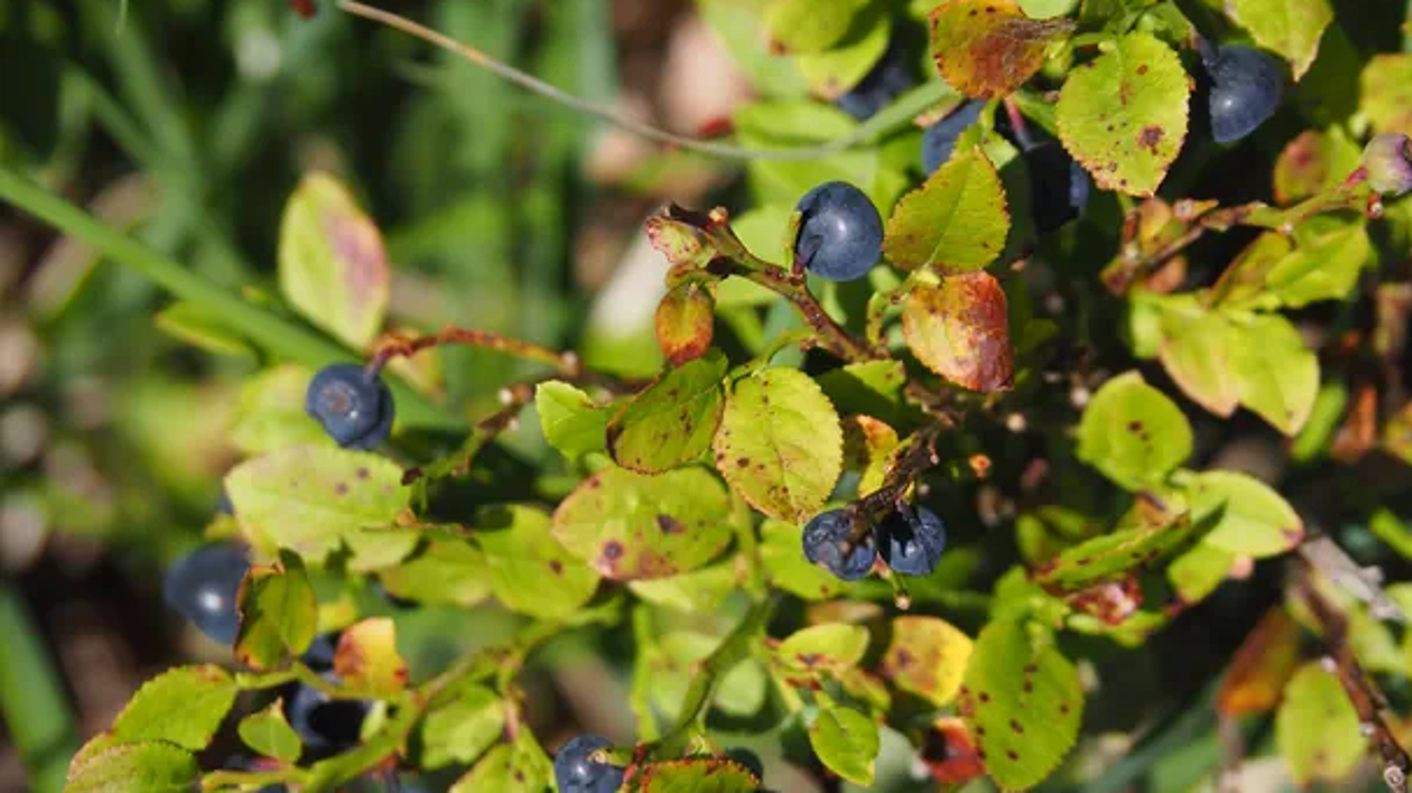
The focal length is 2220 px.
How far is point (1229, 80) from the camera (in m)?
0.183
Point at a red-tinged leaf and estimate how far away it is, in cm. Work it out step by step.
Pixel: (992, 43)
Edges: (931, 43), (1068, 33)
Size in pixels = √((1068 − 931)² + (43 − 33)²) = 137 px
Actual size ≈ 1.1 cm
Distance from the camera = focal length × actual size / size in pixels = 2220 × 1.1 / 137 = 17.8 cm
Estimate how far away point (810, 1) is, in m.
0.205
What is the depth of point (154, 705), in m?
0.189
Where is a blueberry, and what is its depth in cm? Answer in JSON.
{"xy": [208, 589], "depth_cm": 20.6}
